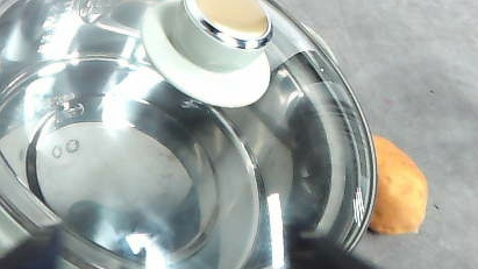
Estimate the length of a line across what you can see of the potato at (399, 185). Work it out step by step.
Real size ≈ 7.5 cm
Endpoints: (397, 234), (401, 150)
Size in the image = √((401 − 397)² + (234 − 150)²) = 84 px
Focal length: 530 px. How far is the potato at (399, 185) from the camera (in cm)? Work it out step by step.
Distance = focal length × real size / size in the image = 530 × 7.5 / 84 = 47.3 cm
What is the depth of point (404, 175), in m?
0.46
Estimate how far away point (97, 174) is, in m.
0.36
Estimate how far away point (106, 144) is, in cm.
37.7
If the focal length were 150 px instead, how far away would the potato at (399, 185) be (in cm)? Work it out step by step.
Distance = focal length × real size / size in the image = 150 × 7.5 / 84 = 13.4 cm
